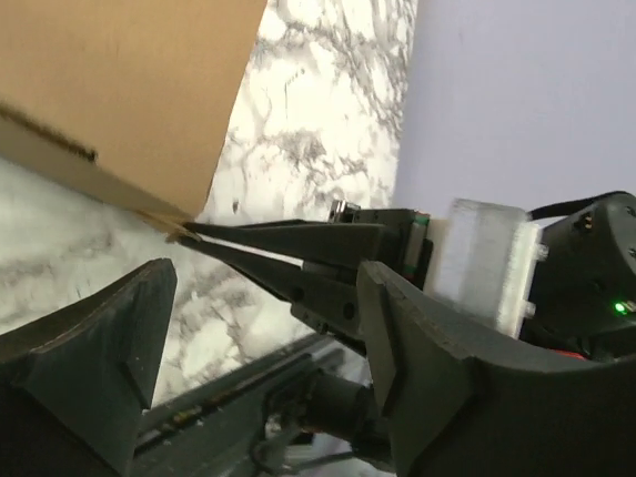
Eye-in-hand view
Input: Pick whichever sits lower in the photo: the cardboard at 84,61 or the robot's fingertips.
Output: The robot's fingertips are lower in the photo.
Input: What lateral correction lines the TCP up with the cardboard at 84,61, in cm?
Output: I'd say 5.8 centimetres left.
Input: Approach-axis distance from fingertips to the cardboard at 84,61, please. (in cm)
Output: 4.6 centimetres ahead.
